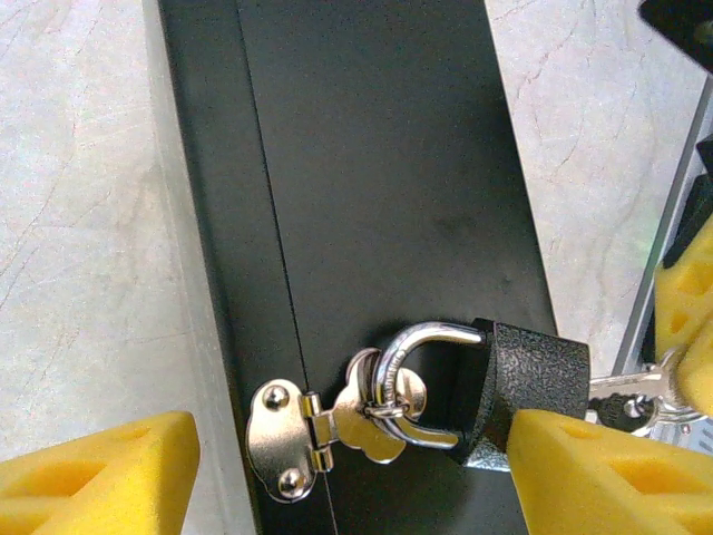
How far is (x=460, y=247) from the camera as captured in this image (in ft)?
0.35

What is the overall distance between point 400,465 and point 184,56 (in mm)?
96

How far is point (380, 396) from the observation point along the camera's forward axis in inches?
3.46

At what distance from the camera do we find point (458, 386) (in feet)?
0.33

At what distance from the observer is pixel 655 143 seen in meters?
0.40

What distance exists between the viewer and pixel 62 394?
0.22 metres

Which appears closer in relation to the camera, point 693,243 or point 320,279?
point 320,279

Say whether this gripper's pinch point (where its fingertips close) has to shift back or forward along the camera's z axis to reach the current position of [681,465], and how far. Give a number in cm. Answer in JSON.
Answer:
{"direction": "back", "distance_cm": 2.6}

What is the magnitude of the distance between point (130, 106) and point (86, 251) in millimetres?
86

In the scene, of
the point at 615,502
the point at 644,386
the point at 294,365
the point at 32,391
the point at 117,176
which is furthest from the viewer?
the point at 117,176

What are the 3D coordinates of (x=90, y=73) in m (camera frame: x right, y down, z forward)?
(-0.145, -0.109, 0.241)

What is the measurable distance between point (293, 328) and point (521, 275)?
0.206 ft

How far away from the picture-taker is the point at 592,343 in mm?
349

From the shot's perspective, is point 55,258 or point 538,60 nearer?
point 55,258

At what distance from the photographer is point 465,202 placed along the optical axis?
0.11 metres

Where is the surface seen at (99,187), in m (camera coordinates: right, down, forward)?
(-0.137, -0.044, 0.237)

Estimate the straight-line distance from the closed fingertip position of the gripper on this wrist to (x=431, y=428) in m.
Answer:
0.02

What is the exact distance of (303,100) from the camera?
95mm

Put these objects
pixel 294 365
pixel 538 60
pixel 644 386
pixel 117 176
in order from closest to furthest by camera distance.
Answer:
pixel 294 365
pixel 644 386
pixel 117 176
pixel 538 60

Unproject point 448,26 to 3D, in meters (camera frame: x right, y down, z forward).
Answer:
(0.026, -0.064, 0.114)

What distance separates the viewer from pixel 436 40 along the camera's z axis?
0.11m

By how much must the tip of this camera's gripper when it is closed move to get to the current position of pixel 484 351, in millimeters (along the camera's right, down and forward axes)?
(28, -17, 2)

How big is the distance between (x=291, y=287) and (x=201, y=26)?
0.06 m

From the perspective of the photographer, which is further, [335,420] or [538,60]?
[538,60]

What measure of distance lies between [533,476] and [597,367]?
0.32 metres

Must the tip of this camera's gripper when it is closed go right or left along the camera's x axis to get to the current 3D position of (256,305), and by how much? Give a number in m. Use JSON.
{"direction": "left", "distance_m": 0.019}

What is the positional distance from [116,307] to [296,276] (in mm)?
187
